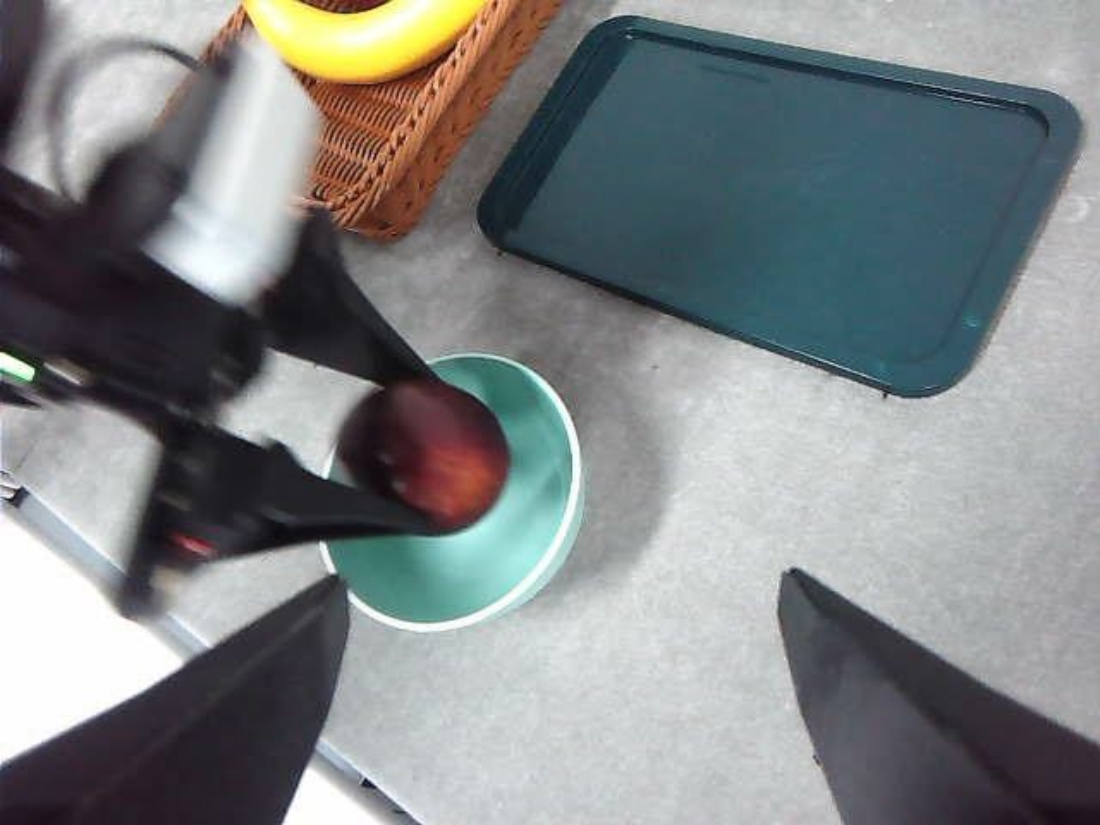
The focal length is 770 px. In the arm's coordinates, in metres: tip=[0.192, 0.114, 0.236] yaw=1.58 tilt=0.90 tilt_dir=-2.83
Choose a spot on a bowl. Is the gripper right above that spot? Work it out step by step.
Bowl: at (537, 499)
Going straight down, the gripper lands at: (754, 726)
Gap right in the picture ≈ -0.084 m
Gap up in the picture ≈ 0.096 m
Picture right, in the arm's axes = (cos(yaw), sin(yaw)) = (cos(1.58), sin(1.58)) = (-0.009, 1.000)
Picture up, in the arm's axes = (-sin(yaw), cos(yaw)) = (-1.000, -0.009)
Move = gap right · picture right + gap up · picture up = -0.084 · (-0.009, 1.000) + 0.096 · (-1.000, -0.009) = (-0.095, -0.085) m
Target = tip + move = (0.192, 0.114) + (-0.095, -0.085) = (0.097, 0.029) m
Distance to move = √((-0.095)² + (-0.085)²) = 0.127 m
Lined up (within 0.02 m)? 0.127 ≥ 0.02, so no
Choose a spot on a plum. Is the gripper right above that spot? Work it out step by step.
Plum: at (425, 451)
Going straight down, the gripper lands at: (754, 726)
Gap right in the picture ≈ -0.089 m
Gap up in the picture ≈ 0.081 m
Picture right, in the arm's axes = (cos(yaw), sin(yaw)) = (cos(1.58), sin(1.58)) = (-0.009, 1.000)
Picture up, in the arm's axes = (-sin(yaw), cos(yaw)) = (-1.000, -0.009)
Move = gap right · picture right + gap up · picture up = -0.089 · (-0.009, 1.000) + 0.081 · (-1.000, -0.009) = (-0.080, -0.090) m
Target = tip + move = (0.192, 0.114) + (-0.080, -0.090) = (0.112, 0.024) m
Distance to move = √((-0.080)² + (-0.090)²) = 0.120 m
Lined up (within 0.02 m)? 0.120 ≥ 0.02, so no
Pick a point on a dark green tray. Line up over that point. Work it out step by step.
Dark green tray: at (774, 191)
Going straight down, the gripper lands at: (754, 726)
Gap right in the picture ≈ 0.037 m
Gap up in the picture ≈ 0.247 m
Picture right, in the arm's axes = (cos(yaw), sin(yaw)) = (cos(1.58), sin(1.58)) = (-0.009, 1.000)
Picture up, in the arm's axes = (-sin(yaw), cos(yaw)) = (-1.000, -0.009)
Move = gap right · picture right + gap up · picture up = 0.037 · (-0.009, 1.000) + 0.247 · (-1.000, -0.009) = (-0.247, 0.035) m
Target = tip + move = (0.192, 0.114) + (-0.247, 0.035) = (-0.055, 0.149) m
Distance to move = √((-0.247)² + 0.035²) = 0.249 m
Already lined up (within 0.02 m)? 0.249 ≥ 0.02, so no
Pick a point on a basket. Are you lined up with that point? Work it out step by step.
Basket: at (415, 121)
Going straight down, the gripper lands at: (754, 726)
Gap right in the picture ≈ -0.132 m
Gap up in the picture ≈ 0.287 m
Picture right, in the arm's axes = (cos(yaw), sin(yaw)) = (cos(1.58), sin(1.58)) = (-0.009, 1.000)
Picture up, in the arm's axes = (-sin(yaw), cos(yaw)) = (-1.000, -0.009)
Move = gap right · picture right + gap up · picture up = -0.132 · (-0.009, 1.000) + 0.287 · (-1.000, -0.009) = (-0.286, -0.135) m
Target = tip + move = (0.192, 0.114) + (-0.286, -0.135) = (-0.094, -0.021) m
Distance to move = √((-0.286)² + (-0.135)²) = 0.316 m
Lined up (within 0.02 m)? 0.316 ≥ 0.02, so no
